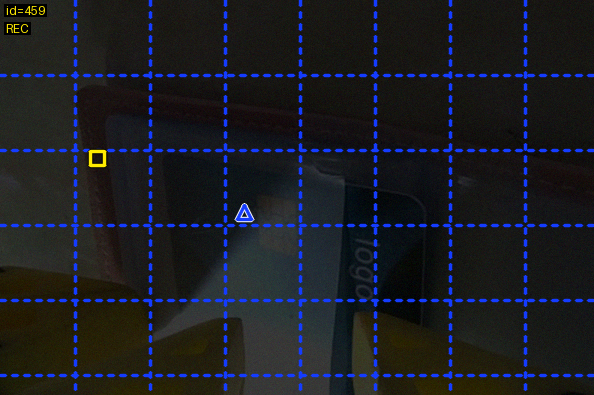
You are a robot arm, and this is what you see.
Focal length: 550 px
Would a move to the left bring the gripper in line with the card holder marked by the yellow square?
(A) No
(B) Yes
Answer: B
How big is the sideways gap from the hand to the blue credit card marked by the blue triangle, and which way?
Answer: Left by 0.4 inches
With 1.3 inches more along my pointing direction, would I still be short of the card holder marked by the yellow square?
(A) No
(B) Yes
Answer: B
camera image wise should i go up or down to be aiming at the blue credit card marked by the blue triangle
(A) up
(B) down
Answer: A
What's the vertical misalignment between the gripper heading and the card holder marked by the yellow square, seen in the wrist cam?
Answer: Up by 0.3 inches
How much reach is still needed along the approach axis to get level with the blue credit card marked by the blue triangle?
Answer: 0.7 inches
